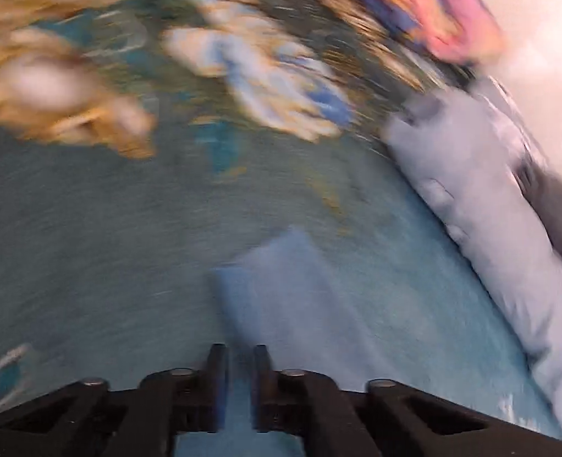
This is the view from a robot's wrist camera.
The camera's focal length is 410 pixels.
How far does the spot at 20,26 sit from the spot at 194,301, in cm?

Best guess: 20.8cm.

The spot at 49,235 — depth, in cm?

Its depth is about 14.8cm.

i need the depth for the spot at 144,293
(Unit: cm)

About 16.0cm from the camera.

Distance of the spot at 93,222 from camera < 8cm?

No.

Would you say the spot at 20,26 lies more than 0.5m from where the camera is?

No.

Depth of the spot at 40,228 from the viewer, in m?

About 0.147m from the camera.

